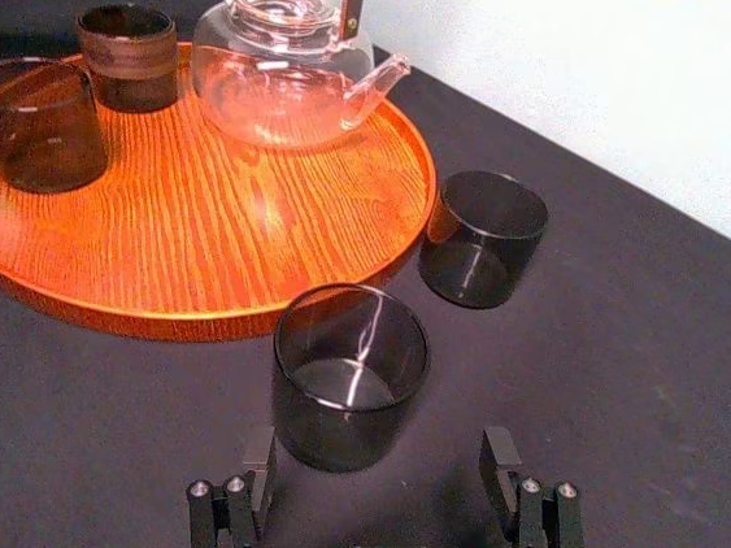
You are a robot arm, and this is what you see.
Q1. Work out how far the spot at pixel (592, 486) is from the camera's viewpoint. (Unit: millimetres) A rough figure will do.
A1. 242

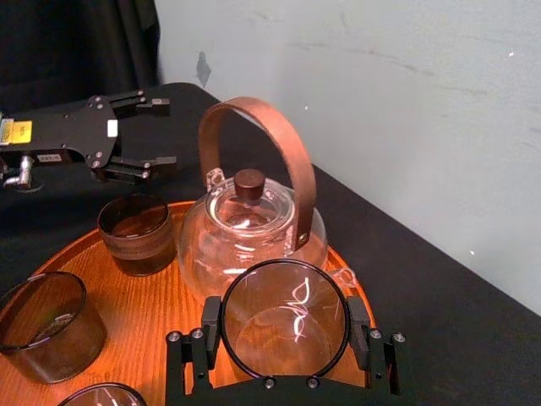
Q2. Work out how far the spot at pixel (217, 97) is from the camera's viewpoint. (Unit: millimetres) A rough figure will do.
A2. 758

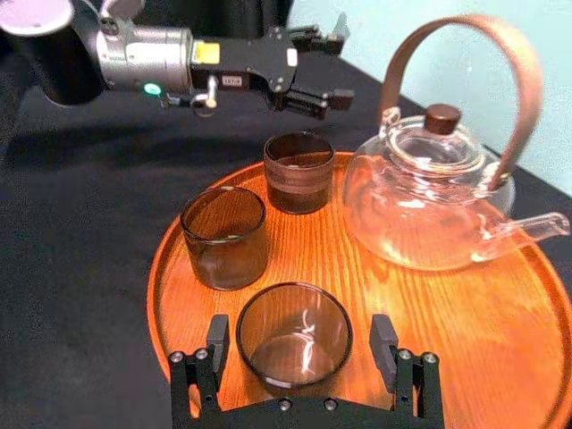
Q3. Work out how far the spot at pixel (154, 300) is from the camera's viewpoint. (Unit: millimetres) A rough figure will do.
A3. 272

